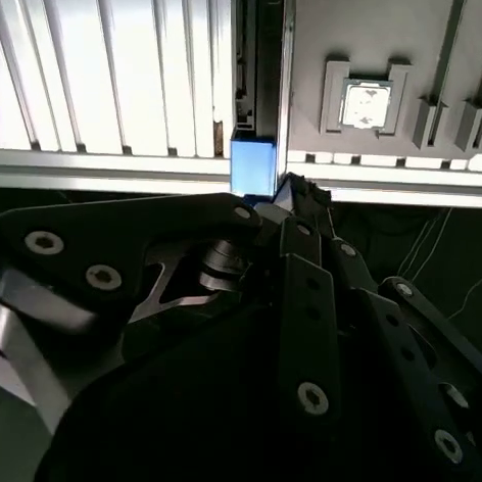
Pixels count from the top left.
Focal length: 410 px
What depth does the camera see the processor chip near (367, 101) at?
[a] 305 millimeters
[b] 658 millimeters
[a]
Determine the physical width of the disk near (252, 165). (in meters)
0.020 meters.
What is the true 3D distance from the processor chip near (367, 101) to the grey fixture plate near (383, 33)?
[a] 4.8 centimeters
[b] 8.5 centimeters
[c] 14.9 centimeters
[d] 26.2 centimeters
[a]
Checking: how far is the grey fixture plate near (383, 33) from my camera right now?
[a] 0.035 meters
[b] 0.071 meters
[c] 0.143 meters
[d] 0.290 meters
[d]
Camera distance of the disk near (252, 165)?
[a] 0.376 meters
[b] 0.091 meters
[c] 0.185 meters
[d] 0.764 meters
[c]
